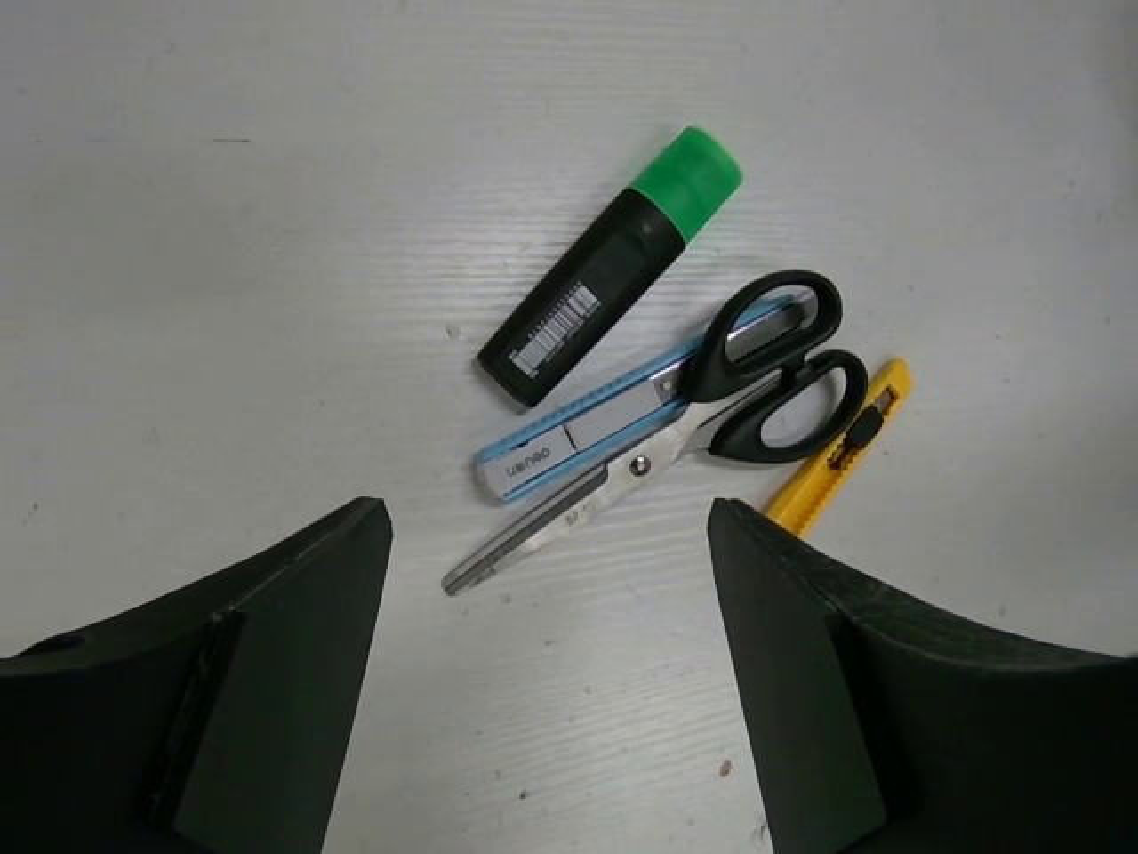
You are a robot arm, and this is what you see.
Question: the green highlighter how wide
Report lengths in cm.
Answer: 2.6cm

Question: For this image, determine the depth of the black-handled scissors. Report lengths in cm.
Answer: 22.6cm

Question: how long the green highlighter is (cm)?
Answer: 10.4cm

